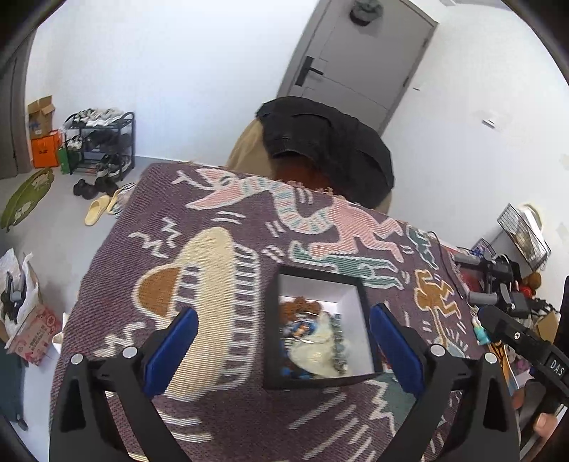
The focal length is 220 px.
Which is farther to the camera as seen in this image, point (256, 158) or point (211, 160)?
point (211, 160)

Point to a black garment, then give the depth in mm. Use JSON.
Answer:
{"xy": [331, 149], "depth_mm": 577}

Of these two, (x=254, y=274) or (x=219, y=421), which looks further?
(x=254, y=274)

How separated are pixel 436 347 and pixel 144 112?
1.854 metres

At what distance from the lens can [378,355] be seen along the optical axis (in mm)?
182

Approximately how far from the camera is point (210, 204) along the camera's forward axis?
331 millimetres

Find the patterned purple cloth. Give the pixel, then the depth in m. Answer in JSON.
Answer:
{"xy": [221, 213], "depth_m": 0.326}

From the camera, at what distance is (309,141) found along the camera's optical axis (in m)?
0.521

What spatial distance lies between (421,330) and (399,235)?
243 mm

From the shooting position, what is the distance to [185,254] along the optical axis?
253 millimetres

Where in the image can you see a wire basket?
[523, 235]

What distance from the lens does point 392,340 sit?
8.2 cm

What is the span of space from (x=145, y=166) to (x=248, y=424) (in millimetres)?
1900

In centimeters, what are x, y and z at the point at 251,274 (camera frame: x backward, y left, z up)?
(-27.1, 4.1, -3.9)

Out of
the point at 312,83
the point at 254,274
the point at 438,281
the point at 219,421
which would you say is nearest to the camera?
the point at 219,421

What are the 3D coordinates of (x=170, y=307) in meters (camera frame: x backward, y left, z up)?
(-0.202, 0.120, -0.068)

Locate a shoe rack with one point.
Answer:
(100,142)

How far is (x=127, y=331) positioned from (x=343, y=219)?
1.320 feet

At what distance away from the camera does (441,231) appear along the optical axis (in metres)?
0.955

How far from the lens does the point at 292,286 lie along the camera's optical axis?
242 millimetres

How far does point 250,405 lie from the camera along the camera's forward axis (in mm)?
162
